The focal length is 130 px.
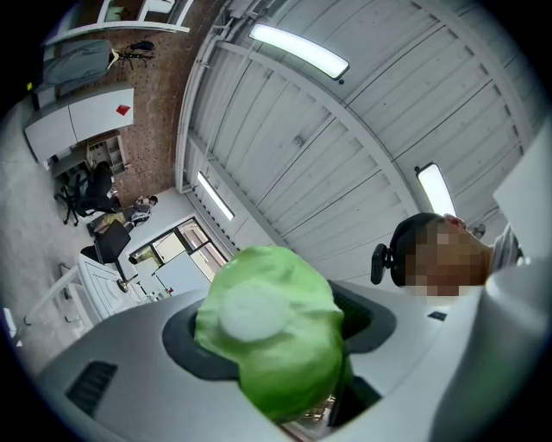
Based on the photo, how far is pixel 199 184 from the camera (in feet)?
10.223

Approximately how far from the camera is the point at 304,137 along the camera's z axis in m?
1.358

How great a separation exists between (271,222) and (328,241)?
102.4 cm

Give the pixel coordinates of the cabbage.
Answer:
(273,332)

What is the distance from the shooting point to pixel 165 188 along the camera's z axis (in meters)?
3.089

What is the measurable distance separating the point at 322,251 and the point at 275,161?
1.553 meters

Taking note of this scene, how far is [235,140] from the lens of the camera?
1.871 metres

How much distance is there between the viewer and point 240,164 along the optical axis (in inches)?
81.51

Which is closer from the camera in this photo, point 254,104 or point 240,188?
point 254,104

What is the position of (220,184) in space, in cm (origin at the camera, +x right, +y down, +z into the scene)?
(-125.0, -79.5, 262.1)

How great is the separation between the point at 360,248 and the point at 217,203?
2512 millimetres

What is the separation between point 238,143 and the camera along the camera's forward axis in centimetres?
188.0

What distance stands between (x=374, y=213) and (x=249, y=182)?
1.910 metres

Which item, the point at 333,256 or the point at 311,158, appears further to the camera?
the point at 333,256

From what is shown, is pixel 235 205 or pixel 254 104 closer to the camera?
pixel 254 104

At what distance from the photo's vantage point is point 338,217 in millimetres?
1617

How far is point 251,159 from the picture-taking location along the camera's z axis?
190.1 cm

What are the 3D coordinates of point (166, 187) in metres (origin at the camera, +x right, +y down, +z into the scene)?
(-3.320, -0.995, 3.127)
